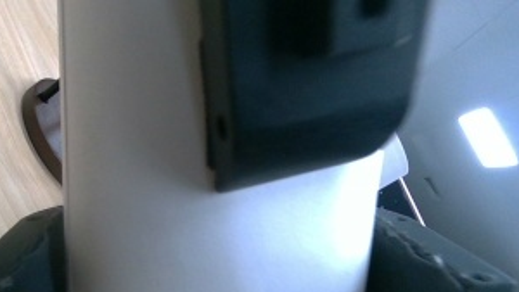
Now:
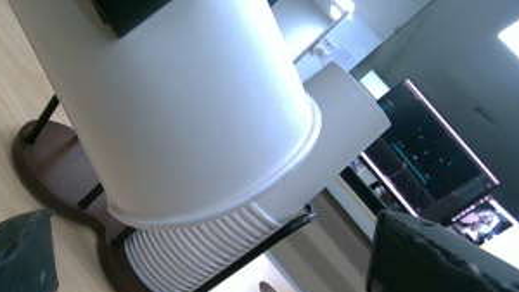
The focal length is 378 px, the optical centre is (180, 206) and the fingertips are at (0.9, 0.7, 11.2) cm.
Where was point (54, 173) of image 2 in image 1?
[59, 138]
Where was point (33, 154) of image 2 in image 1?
[45, 113]
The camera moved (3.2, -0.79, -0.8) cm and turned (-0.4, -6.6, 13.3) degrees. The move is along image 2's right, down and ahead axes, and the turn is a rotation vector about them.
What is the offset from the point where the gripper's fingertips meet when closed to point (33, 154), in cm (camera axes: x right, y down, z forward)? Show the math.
Same point in image 1: (45, 113)
Lens distortion: small
With the camera's turn undone = (45, 113) rotated by (0.4, 6.6, -13.3) degrees = (75, 141)
Parallax in x = 75 − 33 = 42 px
Pixels from centre = 75 − 180 = -105 px
Depth = (focal length × move right − pixels from centre × move ahead) / parallax = (378 × 3.2 − (-105) × (-0.8)) / 42 = (1209.6 − 84) / 42 = 1125.6 / 42 = 26.8 cm
Right of the camera = (x − centre x) × depth / focal length = (33 − 180) × 26.8 / 378 = -10.4 cm
Down from the camera = (y − centre y) × depth / focal length = (154 − 206) × 26.8 / 378 = -3.7 cm
From the fingertips = (right, down, depth) − fingertips = (-10.4, -3.7, 26.8) − (0.9, 0.7, 11.2) = (-11.3, -4.4, 15.6) cm
Would closing now pinch that exact spot? no
